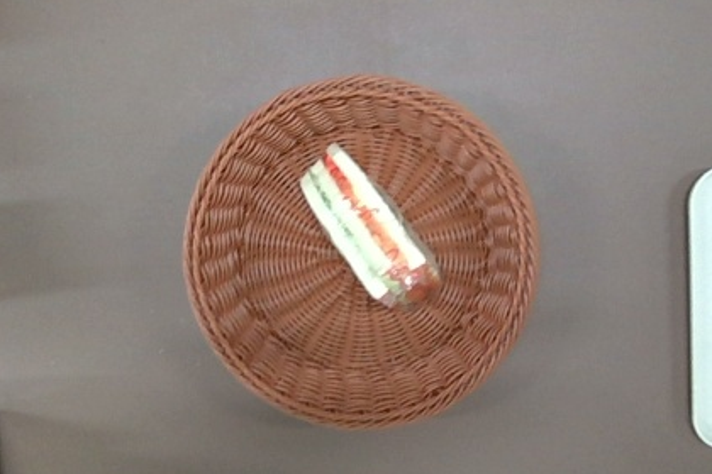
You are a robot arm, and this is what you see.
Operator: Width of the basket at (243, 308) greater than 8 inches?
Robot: Yes
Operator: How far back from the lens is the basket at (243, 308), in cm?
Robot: It's about 58.6 centimeters away.
